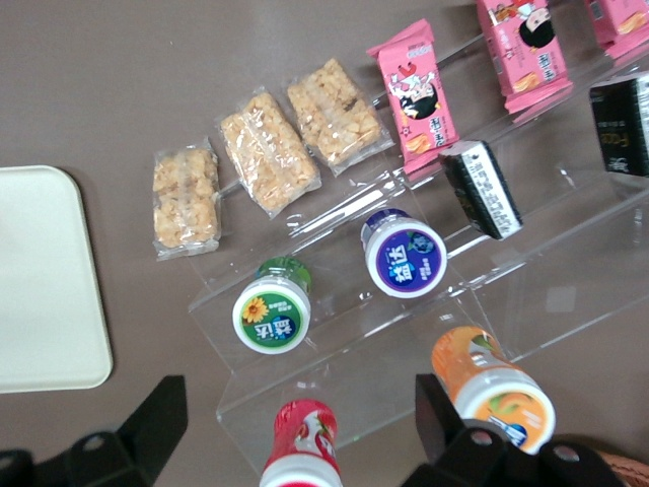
Q: fingertip offset to the orange bottle at pixel (493, 390) in gripper frame? Give it in mm. Roughly is fine. Use signs: + is right and down and forward.
104, 40, 65

